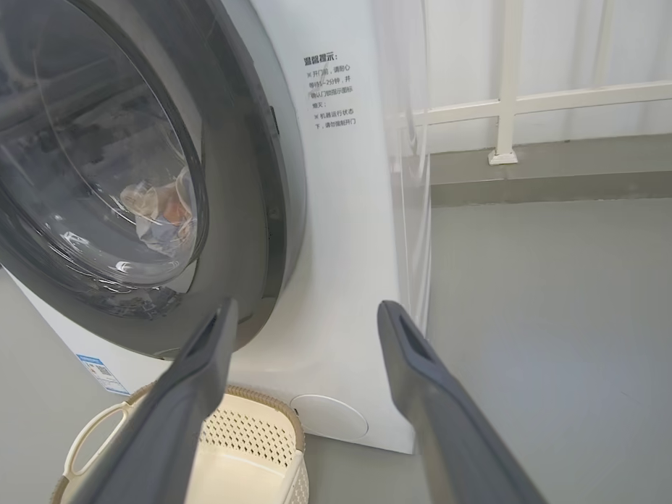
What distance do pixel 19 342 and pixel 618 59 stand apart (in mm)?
1610

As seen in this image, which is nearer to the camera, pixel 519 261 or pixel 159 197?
pixel 159 197

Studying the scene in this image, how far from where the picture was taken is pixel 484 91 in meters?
0.914

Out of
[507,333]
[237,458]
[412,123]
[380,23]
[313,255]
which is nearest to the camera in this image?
[380,23]

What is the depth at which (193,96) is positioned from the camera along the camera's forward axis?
20.8 centimetres

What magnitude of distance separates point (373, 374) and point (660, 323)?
495 mm

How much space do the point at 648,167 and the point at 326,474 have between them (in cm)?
93.8

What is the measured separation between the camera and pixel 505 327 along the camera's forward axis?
2.026 feet

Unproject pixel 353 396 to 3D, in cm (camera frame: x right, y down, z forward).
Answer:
(1.9, 16.4, 40.5)

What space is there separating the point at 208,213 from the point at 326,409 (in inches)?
11.69

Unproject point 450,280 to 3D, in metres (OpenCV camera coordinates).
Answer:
(0.227, 0.057, 0.738)

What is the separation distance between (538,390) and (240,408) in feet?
1.336

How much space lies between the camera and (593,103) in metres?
0.856

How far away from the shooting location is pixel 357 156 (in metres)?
0.248

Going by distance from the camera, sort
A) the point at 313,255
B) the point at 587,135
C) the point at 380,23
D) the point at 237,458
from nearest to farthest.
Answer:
1. the point at 380,23
2. the point at 313,255
3. the point at 237,458
4. the point at 587,135

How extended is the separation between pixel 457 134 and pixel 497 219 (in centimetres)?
26.8

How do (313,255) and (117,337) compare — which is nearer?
(313,255)

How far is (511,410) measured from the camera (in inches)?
19.43

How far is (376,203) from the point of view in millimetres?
264

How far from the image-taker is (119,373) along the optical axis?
54.9 cm

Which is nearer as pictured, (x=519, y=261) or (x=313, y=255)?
(x=313, y=255)

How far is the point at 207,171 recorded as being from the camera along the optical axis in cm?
23.5

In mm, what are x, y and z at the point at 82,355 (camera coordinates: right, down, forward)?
(-434, 178, 554)
